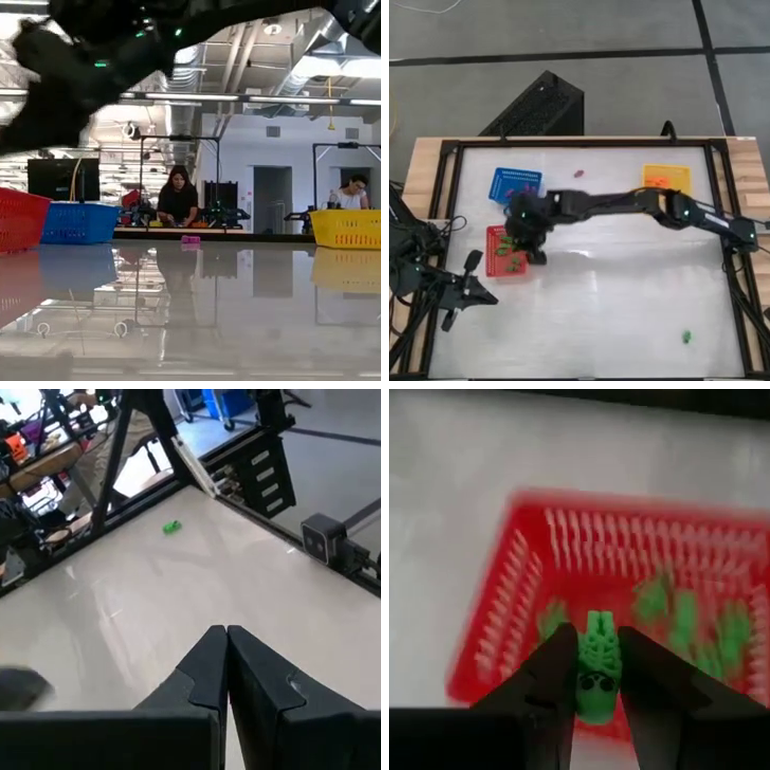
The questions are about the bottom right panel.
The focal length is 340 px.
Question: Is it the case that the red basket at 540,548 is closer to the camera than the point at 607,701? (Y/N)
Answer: N

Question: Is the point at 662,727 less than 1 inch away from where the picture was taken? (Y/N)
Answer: N

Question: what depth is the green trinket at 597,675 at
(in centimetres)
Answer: ~8.6 centimetres

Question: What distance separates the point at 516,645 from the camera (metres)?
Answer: ~0.219 metres

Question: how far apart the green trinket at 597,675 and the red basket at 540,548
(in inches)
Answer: ~6.5 inches

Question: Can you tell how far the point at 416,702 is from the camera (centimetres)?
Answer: ~21.0 centimetres

